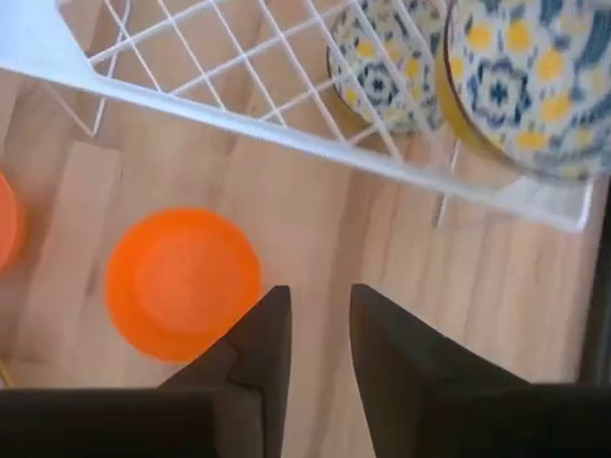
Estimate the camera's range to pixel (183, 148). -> 368 mm, roughly.
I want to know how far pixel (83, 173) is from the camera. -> I'd estimate 348 mm.
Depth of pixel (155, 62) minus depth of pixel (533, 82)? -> Depth difference is 120 mm.
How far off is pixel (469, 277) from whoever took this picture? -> Estimated at 406 mm.
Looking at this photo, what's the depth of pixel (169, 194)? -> Approximately 363 mm.
